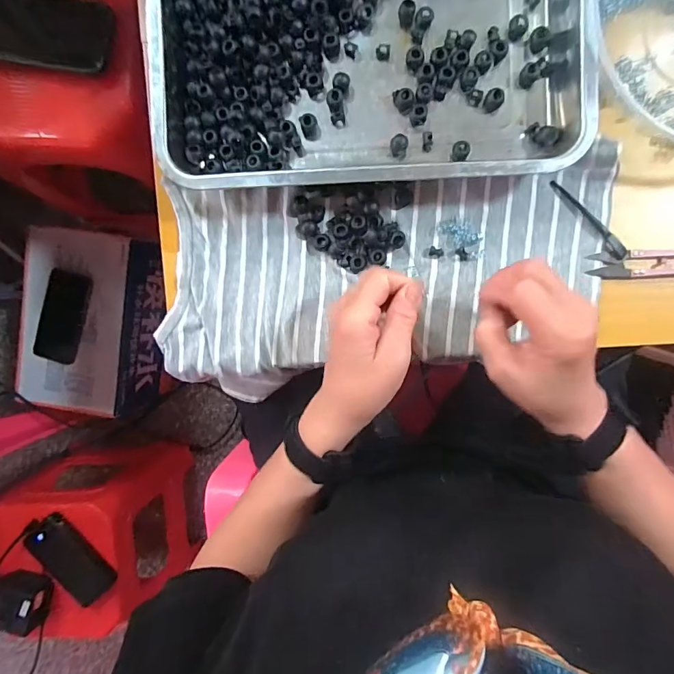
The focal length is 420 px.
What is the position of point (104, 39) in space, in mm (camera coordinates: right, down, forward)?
(-255, -326, 462)

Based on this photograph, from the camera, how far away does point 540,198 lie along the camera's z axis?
1.195 ft

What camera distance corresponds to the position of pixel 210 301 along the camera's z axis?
39.2 cm

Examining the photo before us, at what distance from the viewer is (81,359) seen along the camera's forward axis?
0.776 m

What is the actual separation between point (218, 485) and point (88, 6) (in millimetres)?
531

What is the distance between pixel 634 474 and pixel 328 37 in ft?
1.398

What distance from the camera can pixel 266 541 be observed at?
0.329 metres

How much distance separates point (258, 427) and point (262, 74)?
0.352 metres

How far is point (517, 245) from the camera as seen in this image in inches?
14.53

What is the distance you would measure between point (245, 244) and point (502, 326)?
23.4cm

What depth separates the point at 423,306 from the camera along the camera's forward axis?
380 millimetres

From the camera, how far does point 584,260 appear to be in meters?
0.365

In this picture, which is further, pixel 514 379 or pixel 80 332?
pixel 80 332

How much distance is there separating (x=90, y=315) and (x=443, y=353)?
2.228 feet

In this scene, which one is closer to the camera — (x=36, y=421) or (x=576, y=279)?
(x=576, y=279)

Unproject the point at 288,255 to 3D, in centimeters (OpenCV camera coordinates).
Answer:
(-4.4, -7.5, 38.4)

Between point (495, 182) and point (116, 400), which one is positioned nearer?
point (495, 182)

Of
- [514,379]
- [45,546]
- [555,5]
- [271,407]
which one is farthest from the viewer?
[45,546]

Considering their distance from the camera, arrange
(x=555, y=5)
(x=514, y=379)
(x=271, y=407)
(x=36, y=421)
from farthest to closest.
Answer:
(x=36, y=421)
(x=271, y=407)
(x=555, y=5)
(x=514, y=379)

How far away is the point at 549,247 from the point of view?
368mm

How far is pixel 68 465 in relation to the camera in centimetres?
97.6

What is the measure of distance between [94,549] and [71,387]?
290mm

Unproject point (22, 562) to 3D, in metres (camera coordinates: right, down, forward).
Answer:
(-0.532, 0.382, 0.711)
